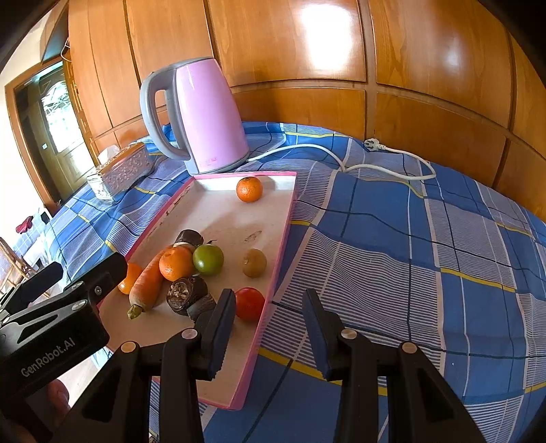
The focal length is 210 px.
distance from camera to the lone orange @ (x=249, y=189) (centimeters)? About 28.8 centimetres.
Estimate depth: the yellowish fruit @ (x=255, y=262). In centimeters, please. About 19.9 centimetres.
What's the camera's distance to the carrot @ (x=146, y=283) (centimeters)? About 18.9 centimetres.
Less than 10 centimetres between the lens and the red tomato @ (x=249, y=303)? Nope.
